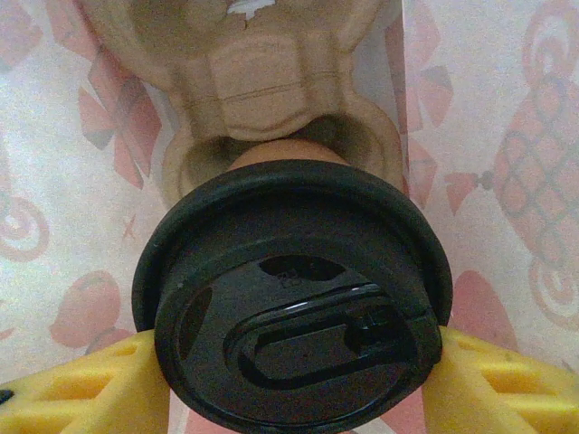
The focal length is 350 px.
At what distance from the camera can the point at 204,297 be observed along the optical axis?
0.075 metres

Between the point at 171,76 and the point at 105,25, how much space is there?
0.027 m

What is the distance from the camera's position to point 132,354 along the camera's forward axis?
3.10 inches

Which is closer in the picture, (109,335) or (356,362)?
(356,362)

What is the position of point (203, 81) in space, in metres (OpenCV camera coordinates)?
(-0.035, -0.054, 0.140)

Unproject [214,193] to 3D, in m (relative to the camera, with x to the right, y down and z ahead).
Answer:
(-0.017, -0.005, 0.078)

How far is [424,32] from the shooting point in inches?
4.54

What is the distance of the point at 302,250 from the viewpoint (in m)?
0.070

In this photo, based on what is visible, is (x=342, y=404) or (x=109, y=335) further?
(x=109, y=335)

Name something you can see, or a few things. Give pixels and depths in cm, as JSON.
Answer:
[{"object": "takeout coffee", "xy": [294, 307], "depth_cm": 7.7}, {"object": "pulp cup carrier", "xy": [270, 80], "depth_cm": 13.8}]

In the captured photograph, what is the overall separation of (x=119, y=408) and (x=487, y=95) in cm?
11.1

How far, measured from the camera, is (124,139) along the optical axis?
0.133 meters

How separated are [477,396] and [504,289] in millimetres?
44

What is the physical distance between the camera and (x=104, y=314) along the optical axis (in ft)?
0.362

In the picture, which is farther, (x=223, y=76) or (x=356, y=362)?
(x=223, y=76)

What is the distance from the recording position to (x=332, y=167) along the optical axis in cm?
8.0

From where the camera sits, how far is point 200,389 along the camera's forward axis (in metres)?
0.086

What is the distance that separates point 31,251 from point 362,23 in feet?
0.422
